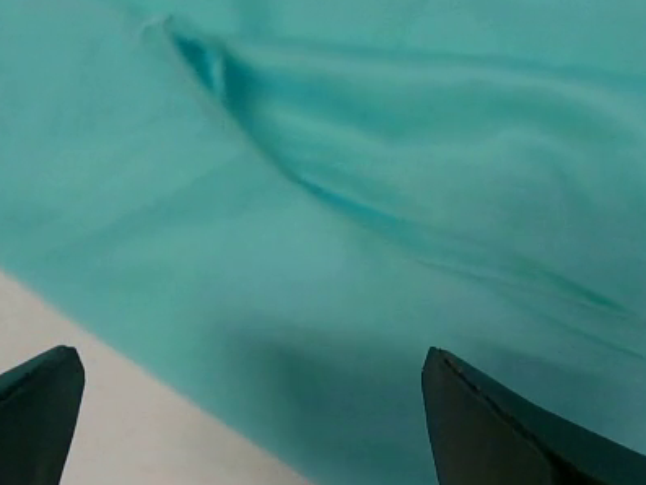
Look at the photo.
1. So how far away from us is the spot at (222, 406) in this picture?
about 238 millimeters
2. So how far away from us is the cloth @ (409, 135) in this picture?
about 201 millimeters
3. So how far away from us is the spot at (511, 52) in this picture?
about 189 millimeters
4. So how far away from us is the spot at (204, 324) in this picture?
about 235 millimeters
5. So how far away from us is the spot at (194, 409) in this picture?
about 242 millimeters
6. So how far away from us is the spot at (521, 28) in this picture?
about 188 millimeters
